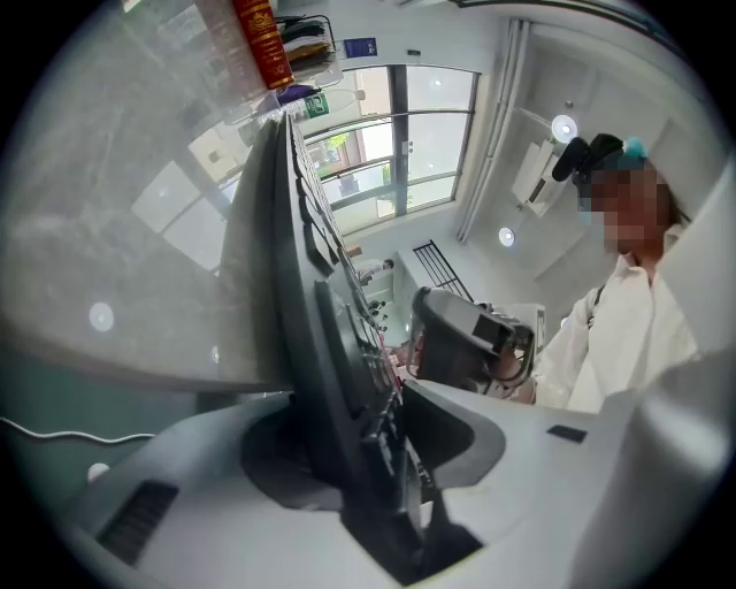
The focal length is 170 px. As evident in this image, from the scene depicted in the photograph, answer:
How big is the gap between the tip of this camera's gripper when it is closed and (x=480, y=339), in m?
0.081

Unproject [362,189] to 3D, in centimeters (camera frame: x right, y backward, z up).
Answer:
(-17.4, -360.6, 245.0)

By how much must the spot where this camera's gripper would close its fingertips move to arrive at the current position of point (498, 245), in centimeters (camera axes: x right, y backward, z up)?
(432.6, -488.6, 177.3)

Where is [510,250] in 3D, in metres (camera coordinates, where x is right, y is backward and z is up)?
(4.574, -4.714, 1.515)

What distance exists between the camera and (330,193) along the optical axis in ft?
11.190

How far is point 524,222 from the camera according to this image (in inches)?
144.61

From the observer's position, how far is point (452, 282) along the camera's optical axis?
5.005 m

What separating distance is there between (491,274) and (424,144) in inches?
167.01

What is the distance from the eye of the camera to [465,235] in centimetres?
532.6

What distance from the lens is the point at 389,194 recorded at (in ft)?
13.069

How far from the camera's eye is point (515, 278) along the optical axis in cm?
471.6

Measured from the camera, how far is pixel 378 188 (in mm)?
3717

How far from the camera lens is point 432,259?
17.796 feet

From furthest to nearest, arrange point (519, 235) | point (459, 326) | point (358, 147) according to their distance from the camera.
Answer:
1. point (519, 235)
2. point (358, 147)
3. point (459, 326)

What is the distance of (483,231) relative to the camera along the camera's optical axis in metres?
5.242

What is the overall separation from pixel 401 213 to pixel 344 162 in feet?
7.185

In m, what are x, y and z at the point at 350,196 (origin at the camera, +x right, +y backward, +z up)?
(-0.463, -3.647, 2.296)

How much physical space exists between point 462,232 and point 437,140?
315.4 cm

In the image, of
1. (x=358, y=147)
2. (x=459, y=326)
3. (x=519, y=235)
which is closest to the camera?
(x=459, y=326)

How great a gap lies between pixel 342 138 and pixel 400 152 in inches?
50.86

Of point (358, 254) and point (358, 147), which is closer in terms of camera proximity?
point (358, 147)

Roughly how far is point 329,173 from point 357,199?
93.7 centimetres

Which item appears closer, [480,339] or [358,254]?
[480,339]

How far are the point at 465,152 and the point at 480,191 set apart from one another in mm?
1125
